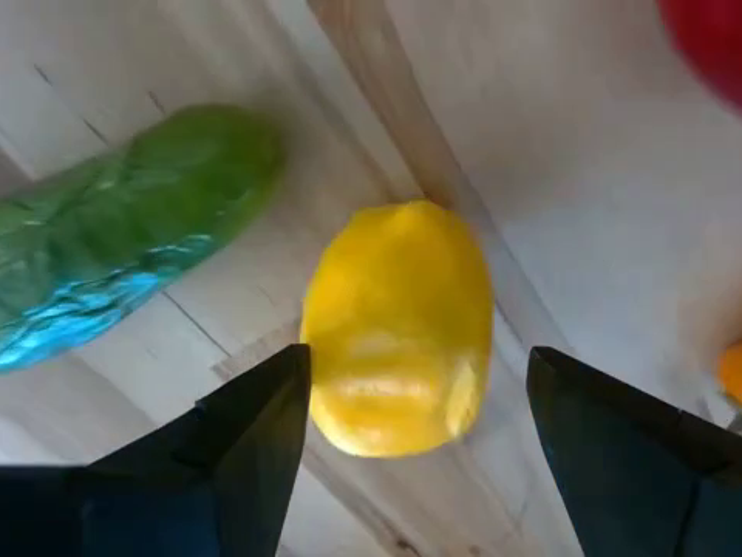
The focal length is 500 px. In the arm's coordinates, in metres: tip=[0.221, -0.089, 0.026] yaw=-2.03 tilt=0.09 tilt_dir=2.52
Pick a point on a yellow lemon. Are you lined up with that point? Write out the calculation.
Yellow lemon: at (399, 328)
Where the gripper would land: (429, 370)
Gap right in the image ≈ -0.007 m
Gap up in the image ≈ 0.011 m
Image right, in the arm's axes = (cos(yaw), sin(yaw)) = (cos(-2.03), sin(-2.03)) = (-0.443, -0.896)
Image up, in the arm's axes = (-sin(yaw), cos(yaw)) = (0.896, -0.443)
Move = gap right * image right + gap up * image up = -0.007 * (-0.443, -0.896) + 0.011 * (0.896, -0.443) = (0.013, 0.001) m
New position = tip + move = (0.221, -0.089) + (0.013, 0.001) = (0.234, -0.088) m
Distance to move = sqrt(0.013^2 + 0.001^2) = 0.013 m
Lined up (within 0.02 m)? 0.013 < 0.02, so yes
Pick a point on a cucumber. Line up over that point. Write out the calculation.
Cucumber: at (64, 246)
Where the gripper would land: (429, 370)
Gap right in the image ≈ -0.079 m
Gap up in the image ≈ 0.026 m
Image right, in the arm's axes = (cos(yaw), sin(yaw)) = (cos(-2.03), sin(-2.03)) = (-0.443, -0.896)
Image up, in the arm's axes = (-sin(yaw), cos(yaw)) = (0.896, -0.443)
Move = gap right * image right + gap up * image up = -0.079 * (-0.443, -0.896) + 0.026 * (0.896, -0.443) = (0.058, 0.059) m
New position = tip + move = (0.221, -0.089) + (0.058, 0.059) = (0.279, -0.030) m
Distance to move = sqrt(0.058^2 + 0.059^2) = 0.083 m
Lined up to begin with (within 0.02 m)? 0.083 >= 0.02, so no
